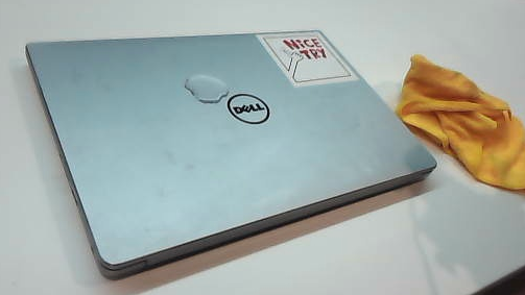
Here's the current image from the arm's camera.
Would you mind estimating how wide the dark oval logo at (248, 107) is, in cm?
4.0 centimeters
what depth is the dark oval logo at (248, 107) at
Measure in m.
0.438 meters
